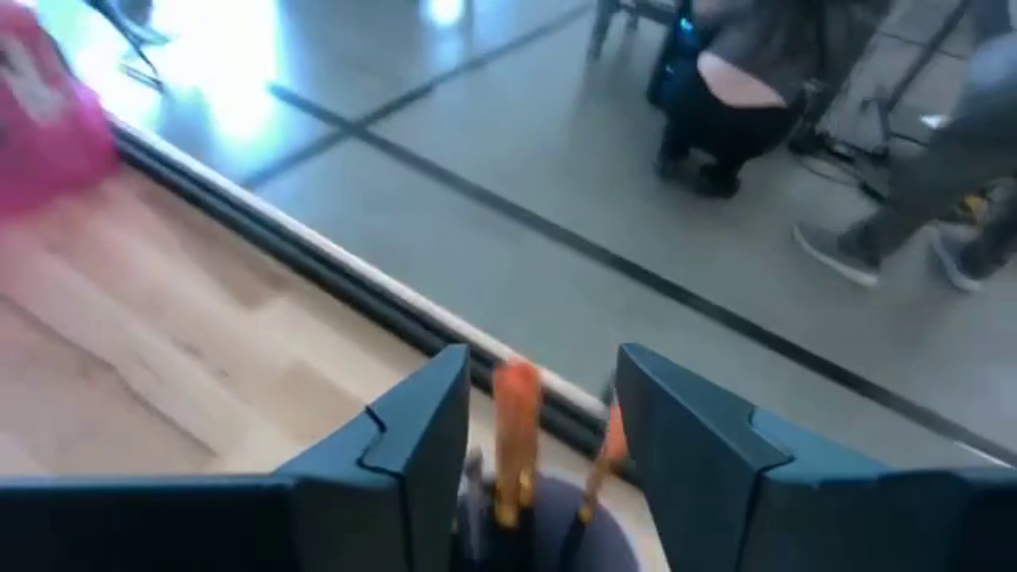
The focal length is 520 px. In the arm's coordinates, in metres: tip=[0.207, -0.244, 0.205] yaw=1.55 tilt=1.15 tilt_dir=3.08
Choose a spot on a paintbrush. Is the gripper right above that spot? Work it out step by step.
Paintbrush: at (574, 539)
Where the gripper would land: (517, 504)
Offset right in the picture: about 0.019 m
Offset up in the picture: about -0.007 m
Picture right, in the arm's axes = (cos(yaw), sin(yaw)) = (cos(1.55), sin(1.55)) = (0.021, 1.000)
Picture up, in the arm's axes = (-sin(yaw), cos(yaw)) = (-1.000, 0.021)
Move = offset right * picture right + offset up * picture up = 0.019 * (0.021, 1.000) + (-0.007) * (-1.000, 0.021) = (0.007, 0.019) m
Goal = tip + move = (0.207, -0.244) + (0.007, 0.019) = (0.214, -0.225) m
Length of the move = sqrt(0.007^2 + 0.019^2) = 0.02025 m
Lined up (within 0.02 m)? 0.02025 >= 0.02, so no
